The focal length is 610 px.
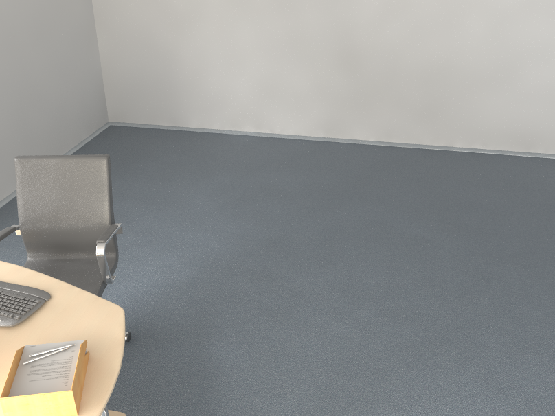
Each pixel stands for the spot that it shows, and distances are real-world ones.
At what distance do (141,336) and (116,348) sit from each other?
121 cm

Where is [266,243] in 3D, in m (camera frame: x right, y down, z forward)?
(-0.08, 0.25, 4.40)

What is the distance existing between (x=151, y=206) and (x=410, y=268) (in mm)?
2120

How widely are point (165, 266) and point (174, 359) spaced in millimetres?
930

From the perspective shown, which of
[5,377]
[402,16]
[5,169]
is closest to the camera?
[5,377]

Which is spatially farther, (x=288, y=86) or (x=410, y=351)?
(x=288, y=86)

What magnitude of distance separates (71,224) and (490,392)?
2.32m

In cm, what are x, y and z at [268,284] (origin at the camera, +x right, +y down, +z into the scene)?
(-6, 49, 395)

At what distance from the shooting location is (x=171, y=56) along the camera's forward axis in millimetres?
6106

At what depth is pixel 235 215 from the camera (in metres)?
4.77

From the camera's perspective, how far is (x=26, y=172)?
3.16 m

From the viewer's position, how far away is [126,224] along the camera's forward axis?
466cm

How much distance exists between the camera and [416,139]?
595cm

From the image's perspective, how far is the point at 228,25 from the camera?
19.1 feet

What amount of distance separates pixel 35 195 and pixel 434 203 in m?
3.08

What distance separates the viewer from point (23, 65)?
506cm

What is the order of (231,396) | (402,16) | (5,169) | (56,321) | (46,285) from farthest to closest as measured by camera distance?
(402,16)
(5,169)
(231,396)
(46,285)
(56,321)

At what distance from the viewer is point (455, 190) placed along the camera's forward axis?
16.8 feet

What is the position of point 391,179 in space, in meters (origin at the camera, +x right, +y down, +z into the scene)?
(1.00, -0.25, 5.33)

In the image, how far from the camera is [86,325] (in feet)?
8.02

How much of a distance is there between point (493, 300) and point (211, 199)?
2.34 metres

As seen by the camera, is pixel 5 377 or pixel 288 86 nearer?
pixel 5 377

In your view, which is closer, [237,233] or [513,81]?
[237,233]
